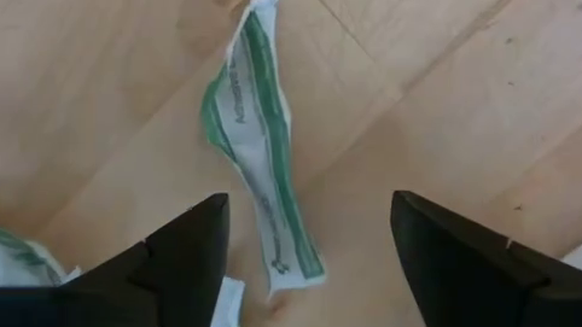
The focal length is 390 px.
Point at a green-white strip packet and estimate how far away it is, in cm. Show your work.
Pixel: (246, 112)
Edges: (237, 29), (278, 289)
Apparent span = √((278 − 237)² + (289 − 29)²) = 263 px
Real span ≈ 7.9 cm
Depth = focal length × real span ÷ apparent span = 390 × 7.9 ÷ 263 = 11.7 cm
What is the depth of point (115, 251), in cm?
11.6
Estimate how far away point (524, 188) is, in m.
0.118
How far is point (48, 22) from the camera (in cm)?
9.8
